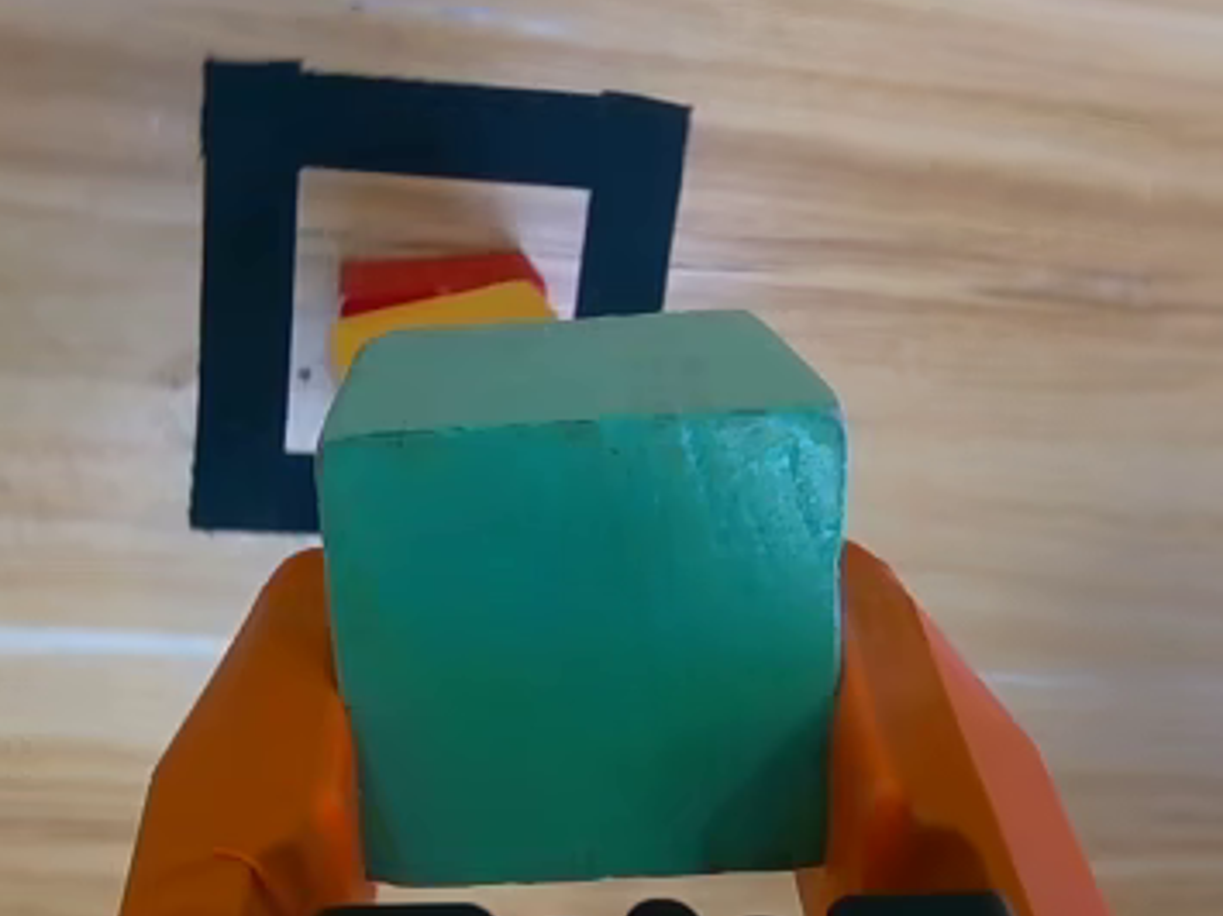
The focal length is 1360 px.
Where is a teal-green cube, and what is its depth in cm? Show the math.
Pixel: (577, 518)
Edges: (332, 611), (834, 585)
Span in the image = √((834 − 332)² + (611 − 585)²) = 503 px
Actual span ≈ 4.2 cm
Distance = focal length × actual span ÷ span in the image = 1360 × 4.2 ÷ 503 = 11.4 cm
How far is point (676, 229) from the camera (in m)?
0.299
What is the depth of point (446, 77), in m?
0.283
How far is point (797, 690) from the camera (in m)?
0.117
